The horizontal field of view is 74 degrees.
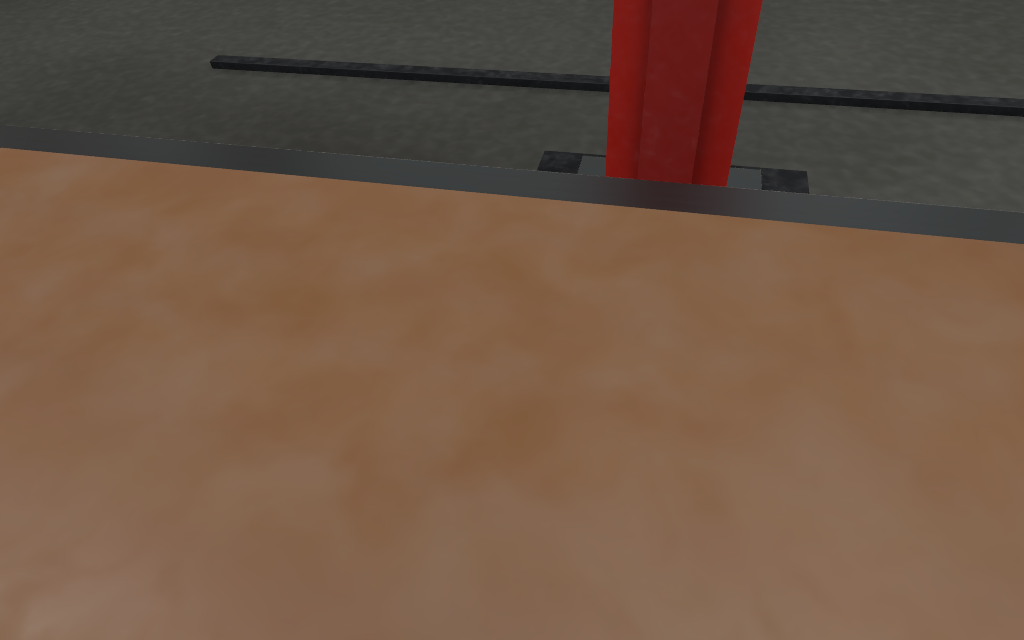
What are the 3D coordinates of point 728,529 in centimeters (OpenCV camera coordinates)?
(6.9, 6.7, 21.6)

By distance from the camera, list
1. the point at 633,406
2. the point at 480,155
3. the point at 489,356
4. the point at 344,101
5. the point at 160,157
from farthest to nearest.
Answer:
the point at 344,101 → the point at 480,155 → the point at 160,157 → the point at 489,356 → the point at 633,406

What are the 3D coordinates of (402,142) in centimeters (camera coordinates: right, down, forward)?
(-34.8, -56.4, 214.9)

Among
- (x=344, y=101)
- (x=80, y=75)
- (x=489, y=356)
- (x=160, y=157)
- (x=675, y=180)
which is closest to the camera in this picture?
(x=489, y=356)

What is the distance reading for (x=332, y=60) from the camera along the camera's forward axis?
2.647m

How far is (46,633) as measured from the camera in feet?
0.667

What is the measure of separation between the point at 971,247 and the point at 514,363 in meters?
0.218

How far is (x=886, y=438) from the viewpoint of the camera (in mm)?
237

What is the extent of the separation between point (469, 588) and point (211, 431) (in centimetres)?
11.9

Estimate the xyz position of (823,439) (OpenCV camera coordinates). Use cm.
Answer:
(11.0, 4.2, 23.8)

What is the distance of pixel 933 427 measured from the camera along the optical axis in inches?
9.43

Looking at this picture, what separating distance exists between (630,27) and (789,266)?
0.990 metres

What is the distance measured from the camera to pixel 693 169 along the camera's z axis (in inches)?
52.12

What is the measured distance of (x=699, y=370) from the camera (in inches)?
10.42

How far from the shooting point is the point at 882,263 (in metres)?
0.305

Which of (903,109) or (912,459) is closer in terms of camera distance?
(912,459)

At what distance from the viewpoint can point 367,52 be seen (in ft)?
8.811

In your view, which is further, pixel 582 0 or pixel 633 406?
pixel 582 0

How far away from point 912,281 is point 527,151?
1846mm

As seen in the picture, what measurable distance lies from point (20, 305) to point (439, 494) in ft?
0.758

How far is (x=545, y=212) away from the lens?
347 mm

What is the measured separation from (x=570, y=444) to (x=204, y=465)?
132mm
